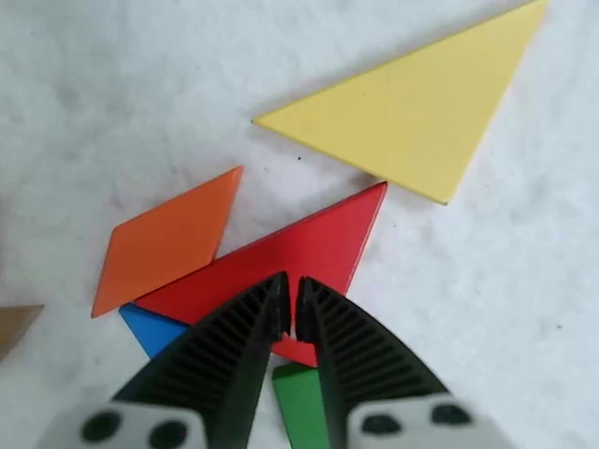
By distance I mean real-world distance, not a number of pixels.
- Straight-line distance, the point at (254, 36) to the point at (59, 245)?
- 4.0 in
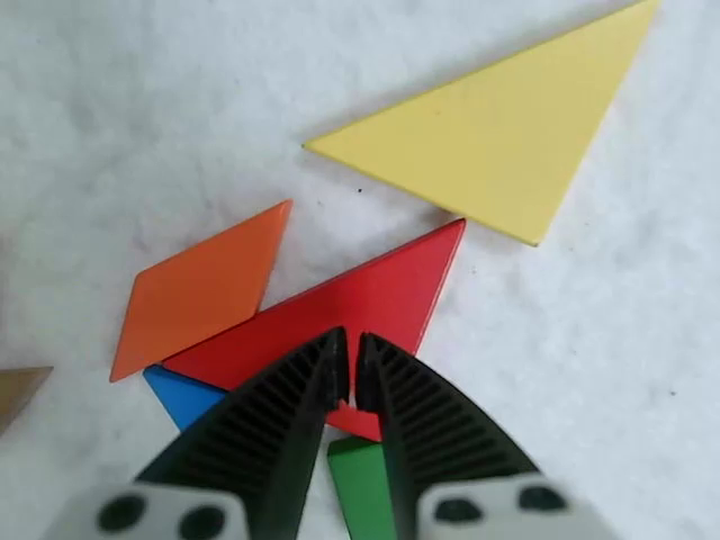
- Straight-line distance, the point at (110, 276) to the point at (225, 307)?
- 1.4 in
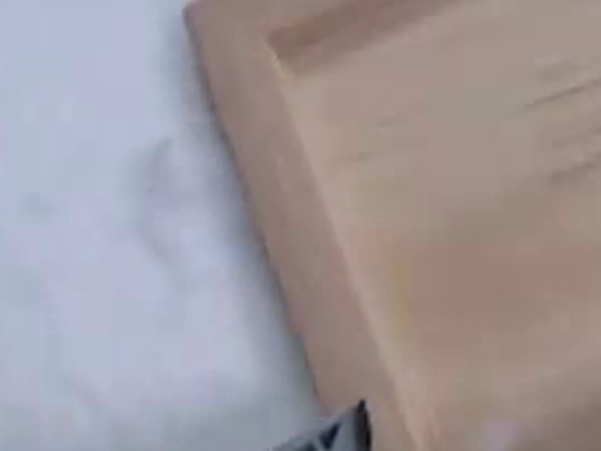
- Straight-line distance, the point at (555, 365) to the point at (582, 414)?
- 0.3 in
